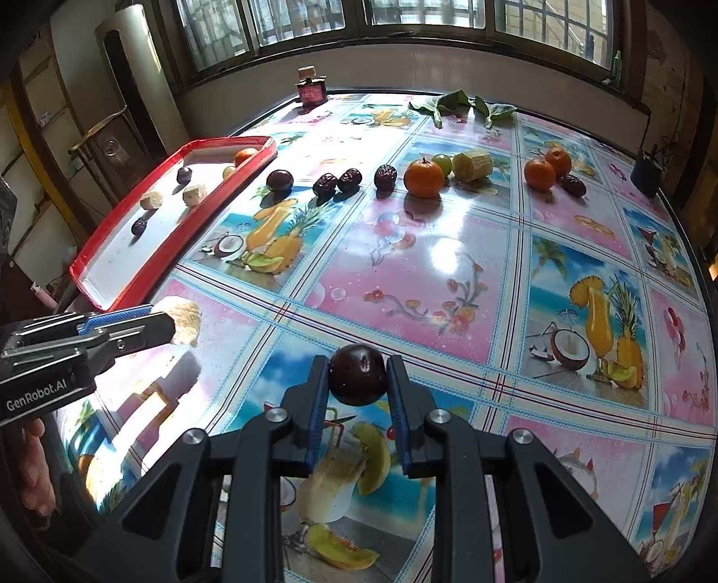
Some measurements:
<question>Can you tell me whether the surface at [260, 127] or the surface at [553, 139] is closer to the camera?</question>
<answer>the surface at [553, 139]</answer>
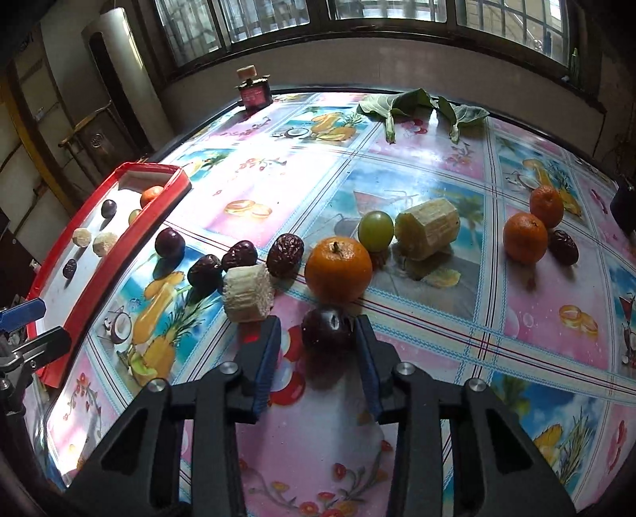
<question>Can you tell me whether the surface at [183, 257] or the surface at [464, 224] is closer to the camera?</question>
<answer>the surface at [464, 224]</answer>
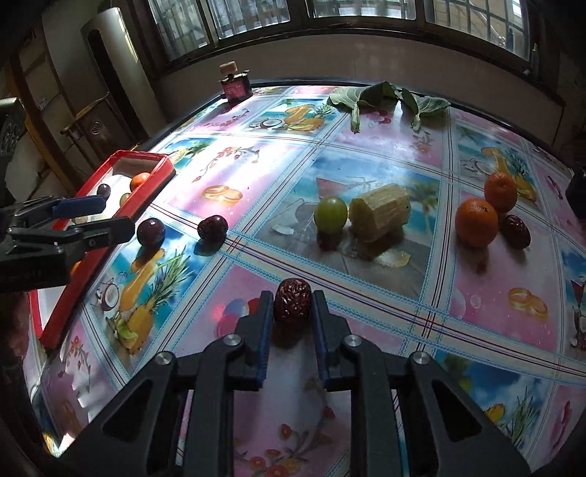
<question>Can you tell me whether the surface at [284, 226] or the surface at [321, 335] is closer to the camera?</question>
<answer>the surface at [321, 335]</answer>
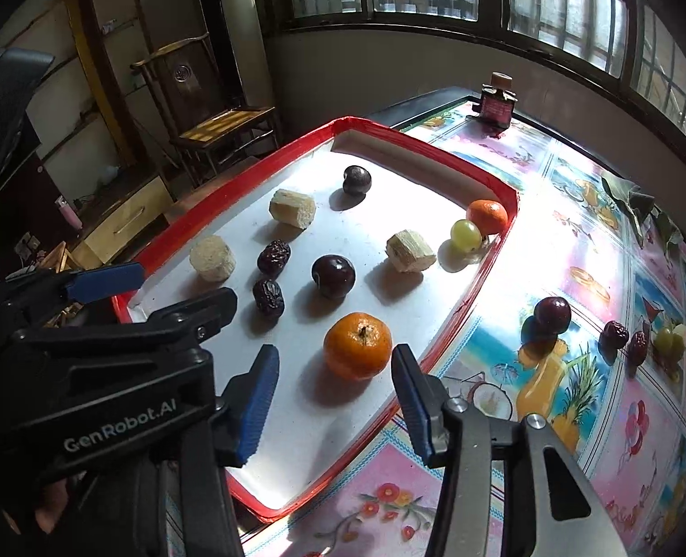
<question>Can you tell me whether the surface at [208, 283] or the surface at [235, 424] is closer to the camera?</question>
<answer>the surface at [235, 424]</answer>
